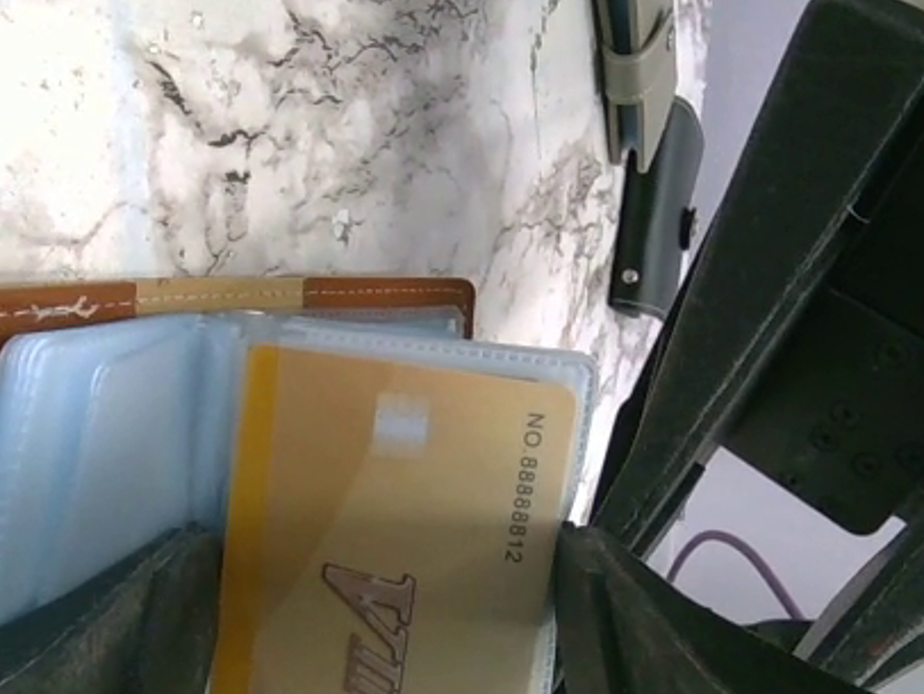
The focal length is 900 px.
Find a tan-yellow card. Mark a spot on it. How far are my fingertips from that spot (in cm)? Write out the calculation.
Where the fingertips would meet: pixel (379, 547), depth ≈ 14.9 cm
Tan-yellow card: pixel (399, 490), depth ≈ 14.5 cm
Ahead = object depth - fingertip depth = 14.5 - 14.9 = -0.4 cm
Right of the fingertips ≈ 0.3 cm
Down from the fingertips ≈ -1.0 cm
Distance = sqrt(ahead^2 + right^2 + down^2) = sqrt((-0.4)^2 + 0.3^2 + (-1.0)^2) = 1.1 cm
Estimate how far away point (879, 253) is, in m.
0.158
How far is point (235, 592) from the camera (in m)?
0.148
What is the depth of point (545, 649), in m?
0.147
